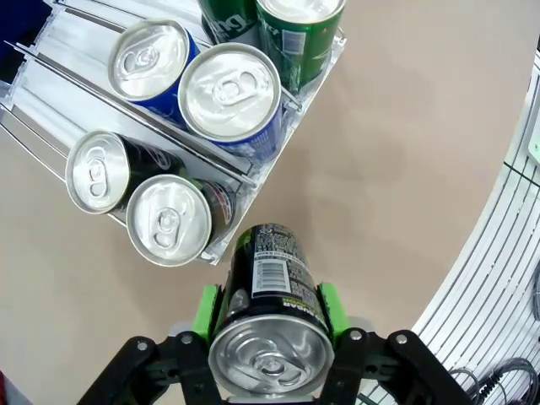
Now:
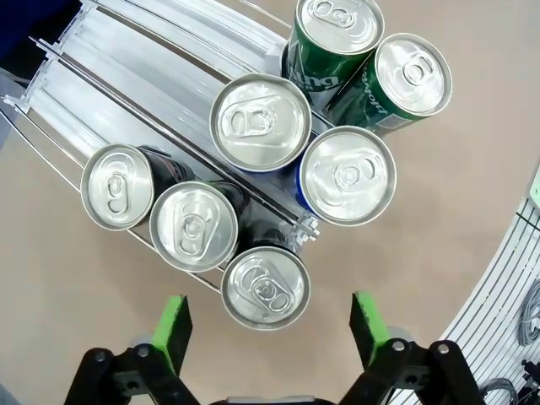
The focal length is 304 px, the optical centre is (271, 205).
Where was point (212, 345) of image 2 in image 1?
[175, 314]
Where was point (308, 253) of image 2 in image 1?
[261, 211]
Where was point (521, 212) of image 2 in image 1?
[521, 168]
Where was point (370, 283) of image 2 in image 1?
[334, 241]
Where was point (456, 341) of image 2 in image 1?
[462, 317]
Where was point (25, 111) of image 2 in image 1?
[10, 109]
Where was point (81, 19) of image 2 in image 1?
[51, 22]
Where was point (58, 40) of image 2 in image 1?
[34, 43]
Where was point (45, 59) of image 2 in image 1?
[24, 60]
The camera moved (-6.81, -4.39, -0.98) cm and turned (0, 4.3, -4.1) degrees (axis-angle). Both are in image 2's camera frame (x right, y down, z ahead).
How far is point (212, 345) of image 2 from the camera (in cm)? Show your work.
Match in image 1: (175, 314)
Lens distortion: too large to triangulate
Estimated depth ≈ 30.2 cm
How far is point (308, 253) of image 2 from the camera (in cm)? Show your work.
Match in image 1: (261, 211)
Lens distortion: small
Without the rotation = (261, 211) rotated by (0, -4.3, 4.1) degrees = (238, 209)
Disparity in x = 238 − 308 = -70 px
Pixels from centre = 238 − 271 = -33 px
Depth = (focal length × move right − pixels from centre × move ahead) / disparity = (304 × (-6.81) − (-33) × (-0.98)) / (-70) = (-2070.24 − 32.34) / (-70) = -2102.58 / (-70) = 30.0 cm
